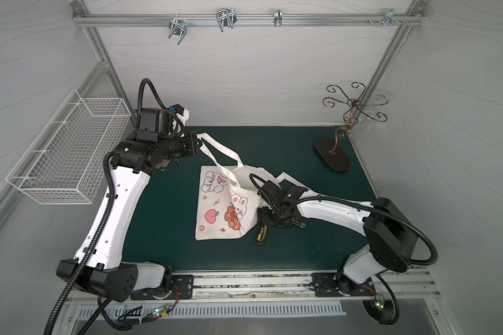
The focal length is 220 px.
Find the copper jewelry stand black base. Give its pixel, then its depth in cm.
(325, 148), 111.1 cm
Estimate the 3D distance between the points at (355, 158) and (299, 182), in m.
0.33
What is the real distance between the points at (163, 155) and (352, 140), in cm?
110.2
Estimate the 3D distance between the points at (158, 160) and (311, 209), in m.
0.40
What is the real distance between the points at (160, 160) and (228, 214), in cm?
49.3
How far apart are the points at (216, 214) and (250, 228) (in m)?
0.15
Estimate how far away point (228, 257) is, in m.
0.84
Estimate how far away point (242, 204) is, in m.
0.82
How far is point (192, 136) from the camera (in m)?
0.60
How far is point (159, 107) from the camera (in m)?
0.60
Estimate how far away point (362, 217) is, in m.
0.48
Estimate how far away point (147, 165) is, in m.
0.46
